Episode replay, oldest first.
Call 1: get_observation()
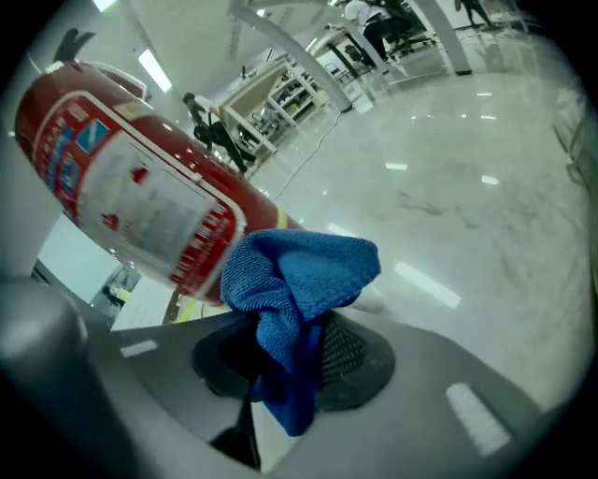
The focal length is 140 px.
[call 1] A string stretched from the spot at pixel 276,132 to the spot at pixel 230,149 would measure 2.37 m.
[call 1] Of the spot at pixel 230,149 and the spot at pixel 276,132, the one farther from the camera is the spot at pixel 276,132.
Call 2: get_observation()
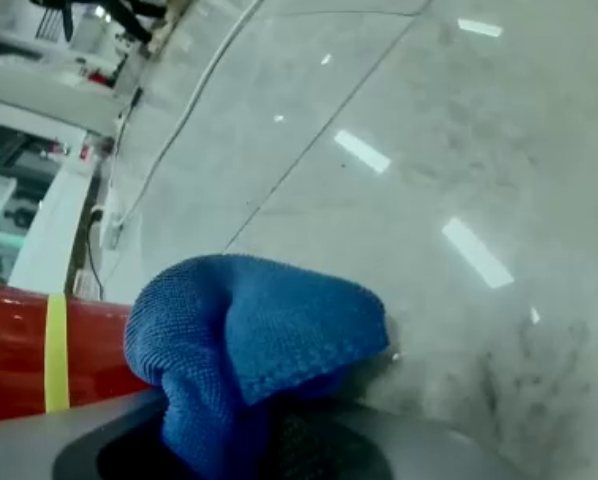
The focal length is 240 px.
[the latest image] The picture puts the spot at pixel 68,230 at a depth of 1.06 m.
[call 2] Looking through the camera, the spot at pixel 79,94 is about 1.64 m away.
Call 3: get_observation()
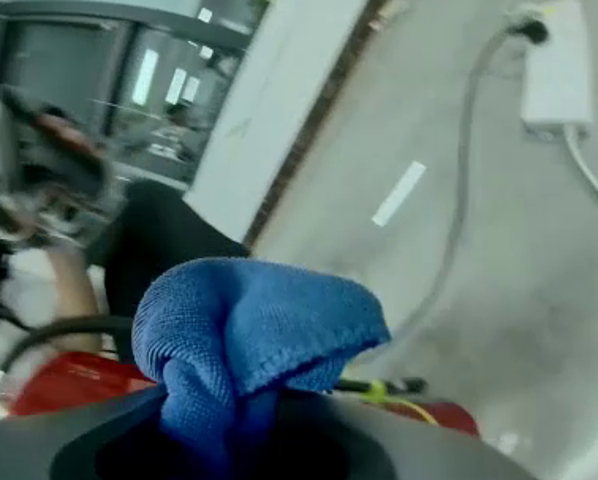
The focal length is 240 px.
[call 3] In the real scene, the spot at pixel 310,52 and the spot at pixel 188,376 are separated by 1.09 m, point to point.
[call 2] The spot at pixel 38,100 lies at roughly 1.39 m from the camera.
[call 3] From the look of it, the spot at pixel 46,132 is 0.11 m from the camera.
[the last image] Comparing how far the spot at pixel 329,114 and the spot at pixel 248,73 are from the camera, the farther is the spot at pixel 329,114.
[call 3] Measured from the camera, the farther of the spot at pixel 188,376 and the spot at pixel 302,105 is the spot at pixel 302,105.
